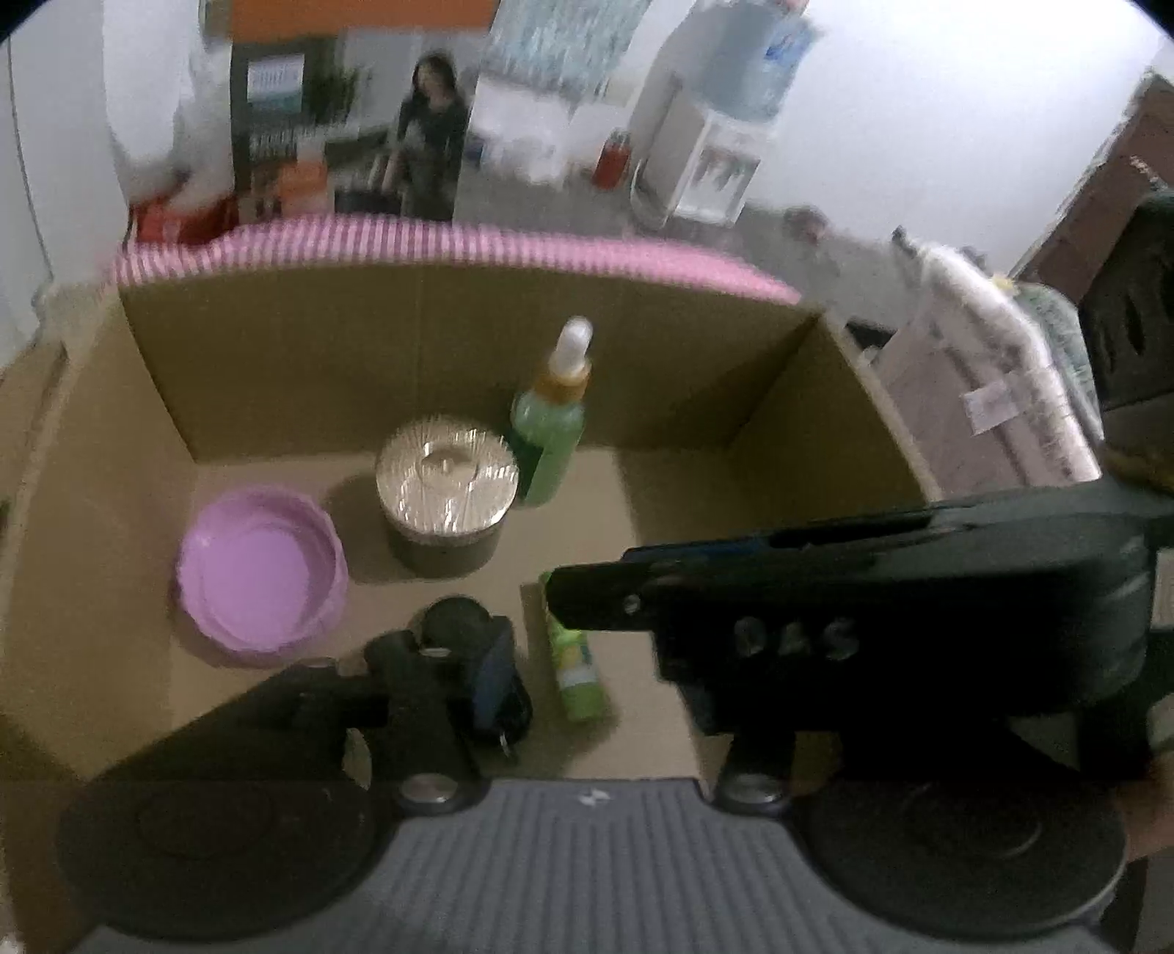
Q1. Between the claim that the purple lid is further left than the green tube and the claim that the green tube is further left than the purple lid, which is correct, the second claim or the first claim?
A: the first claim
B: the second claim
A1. A: the first claim

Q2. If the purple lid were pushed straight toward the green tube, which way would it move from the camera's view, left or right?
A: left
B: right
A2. B: right

